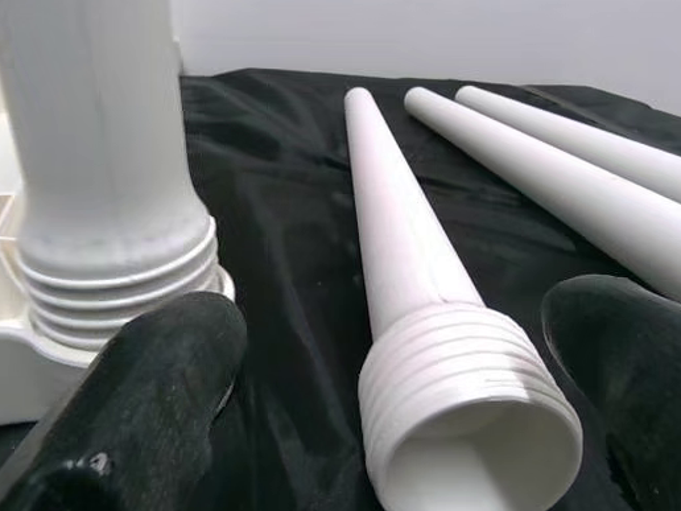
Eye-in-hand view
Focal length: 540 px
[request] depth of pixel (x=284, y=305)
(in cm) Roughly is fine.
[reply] It's about 20 centimetres away.
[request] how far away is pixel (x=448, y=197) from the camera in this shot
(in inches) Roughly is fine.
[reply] Depth: 12 inches.
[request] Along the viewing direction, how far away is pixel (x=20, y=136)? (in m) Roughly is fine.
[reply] I'd say 0.12 metres.
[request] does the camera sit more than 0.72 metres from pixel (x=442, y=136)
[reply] No
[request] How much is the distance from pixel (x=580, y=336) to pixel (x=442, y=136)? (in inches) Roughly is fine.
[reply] My estimate is 13 inches.
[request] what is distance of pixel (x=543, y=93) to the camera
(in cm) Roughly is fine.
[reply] I'd say 58 centimetres.
